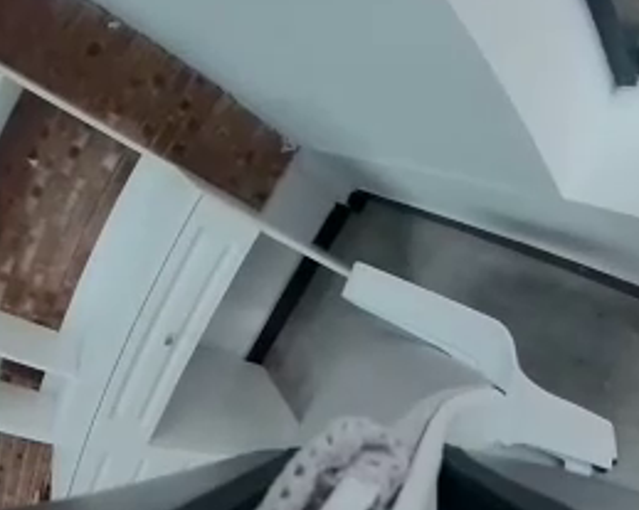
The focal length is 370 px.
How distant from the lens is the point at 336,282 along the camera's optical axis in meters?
1.453

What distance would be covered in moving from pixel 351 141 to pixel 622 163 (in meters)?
0.645

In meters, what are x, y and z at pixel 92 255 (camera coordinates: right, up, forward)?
(-0.738, 0.006, 1.150)

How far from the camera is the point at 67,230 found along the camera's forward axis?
117.7 cm

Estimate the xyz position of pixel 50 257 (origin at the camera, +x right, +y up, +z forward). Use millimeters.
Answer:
(-921, 0, 1171)

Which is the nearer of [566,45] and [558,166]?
[566,45]

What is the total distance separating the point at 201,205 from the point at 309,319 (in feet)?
2.833

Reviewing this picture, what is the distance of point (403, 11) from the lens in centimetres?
36.2

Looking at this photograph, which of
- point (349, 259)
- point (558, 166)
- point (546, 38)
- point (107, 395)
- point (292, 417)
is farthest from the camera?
point (349, 259)

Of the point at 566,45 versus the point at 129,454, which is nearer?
the point at 566,45

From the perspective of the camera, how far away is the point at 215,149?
1325 mm

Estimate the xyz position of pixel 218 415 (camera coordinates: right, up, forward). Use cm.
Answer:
(-32.1, -48.9, 109.5)

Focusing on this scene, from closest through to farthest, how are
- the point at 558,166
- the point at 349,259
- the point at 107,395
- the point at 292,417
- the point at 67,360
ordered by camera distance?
1. the point at 558,166
2. the point at 107,395
3. the point at 67,360
4. the point at 292,417
5. the point at 349,259

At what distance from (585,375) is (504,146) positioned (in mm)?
554

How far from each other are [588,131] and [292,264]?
122.4 centimetres

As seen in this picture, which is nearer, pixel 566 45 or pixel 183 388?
pixel 566 45

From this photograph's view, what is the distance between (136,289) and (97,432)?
0.343 metres

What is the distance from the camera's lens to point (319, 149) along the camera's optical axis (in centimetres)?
126.7

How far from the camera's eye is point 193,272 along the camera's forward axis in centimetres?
75.2

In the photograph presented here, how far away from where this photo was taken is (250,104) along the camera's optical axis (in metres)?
1.240

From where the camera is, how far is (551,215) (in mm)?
594

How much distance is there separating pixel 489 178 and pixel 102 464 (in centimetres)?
106.8

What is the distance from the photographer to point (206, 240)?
0.745 meters
